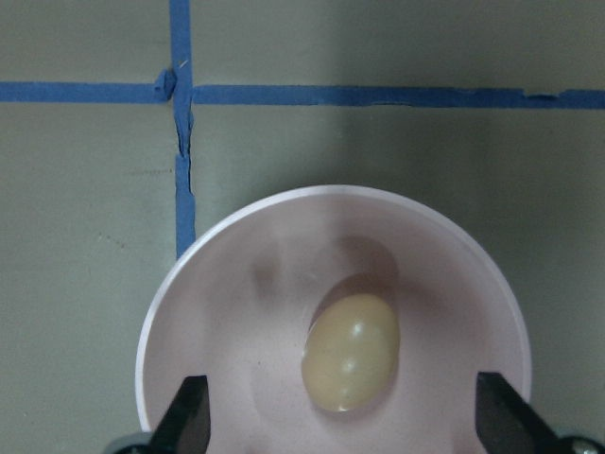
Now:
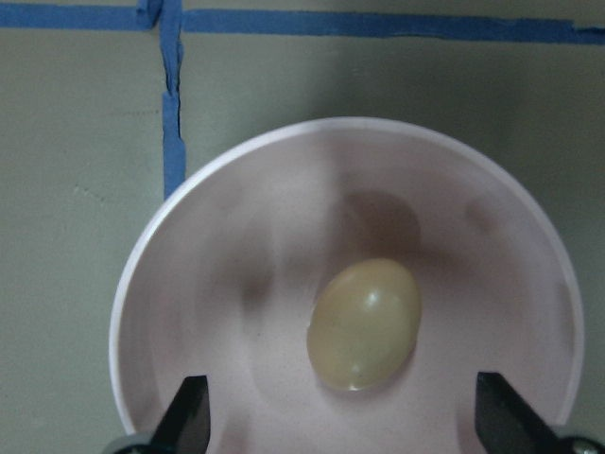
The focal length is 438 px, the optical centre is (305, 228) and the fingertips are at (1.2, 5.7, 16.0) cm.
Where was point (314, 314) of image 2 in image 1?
[307, 344]
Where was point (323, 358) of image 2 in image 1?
[316, 383]
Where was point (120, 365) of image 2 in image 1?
[144, 389]
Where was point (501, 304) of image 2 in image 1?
[467, 333]
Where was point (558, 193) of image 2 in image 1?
[515, 234]
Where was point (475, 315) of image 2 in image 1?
[446, 343]
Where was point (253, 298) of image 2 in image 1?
[255, 330]
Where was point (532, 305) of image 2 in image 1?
[490, 333]
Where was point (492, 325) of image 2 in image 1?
[460, 352]
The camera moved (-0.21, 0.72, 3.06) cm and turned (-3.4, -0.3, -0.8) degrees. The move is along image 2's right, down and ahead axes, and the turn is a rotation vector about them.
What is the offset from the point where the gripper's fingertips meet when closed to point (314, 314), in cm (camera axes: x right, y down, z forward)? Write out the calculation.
Match in image 1: (307, 344)
Lens distortion: small
Corrected for the turn = (307, 344) rotated by (3.4, 0.3, 0.8) degrees = (308, 317)
Disparity in x = 308 - 314 = -6 px, too small to triangulate
Depth by eye ≈ 18.4 cm
Right of the camera = (x - centre x) × depth / focal length = (314 - 305) × 18.4 / 438 = 0.4 cm
Down from the camera = (y - centre y) × depth / focal length = (314 - 228) × 18.4 / 438 = 3.6 cm
Offset = (right, down, depth) - fingertips = (0.4, 3.6, 18.4) - (1.2, 5.7, 16.0) = (-0.8, -2.1, 2.4) cm
Between the fingers? no
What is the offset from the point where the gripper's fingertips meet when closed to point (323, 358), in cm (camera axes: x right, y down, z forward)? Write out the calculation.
Match in image 1: (316, 383)
Lens distortion: small
Corrected for the turn = (316, 383) rotated by (3.4, 0.3, 0.8) degrees = (316, 354)
Disparity in x = 316 - 323 = -7 px, too small to triangulate
Depth by eye ≈ 17.8 cm
Right of the camera = (x - centre x) × depth / focal length = (323 - 305) × 17.8 / 438 = 0.7 cm
Down from the camera = (y - centre y) × depth / focal length = (358 - 228) × 17.8 / 438 = 5.3 cm
Offset = (right, down, depth) - fingertips = (0.7, 5.3, 17.8) - (1.2, 5.7, 16.0) = (-0.5, -0.4, 1.8) cm
Between the fingers? no
